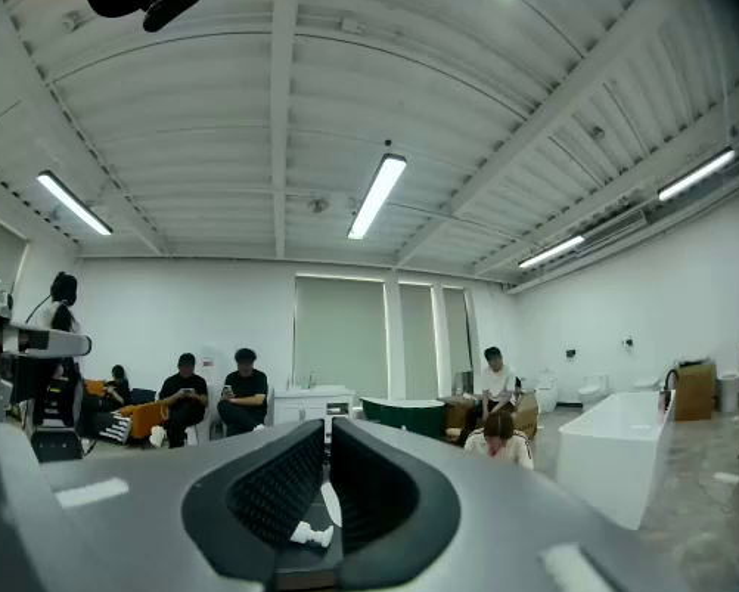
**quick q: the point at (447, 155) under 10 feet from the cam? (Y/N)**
Y

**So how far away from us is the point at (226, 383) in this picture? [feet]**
Measured from the camera, the point at (226, 383) is 6.6 feet away.

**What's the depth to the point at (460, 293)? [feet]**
The estimated depth of the point at (460, 293) from the camera is 14.1 feet.

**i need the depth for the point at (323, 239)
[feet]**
Along the camera's viewing axis, the point at (323, 239) is 10.0 feet out.

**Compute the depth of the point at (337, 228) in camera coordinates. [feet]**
The estimated depth of the point at (337, 228) from the camera is 9.3 feet.

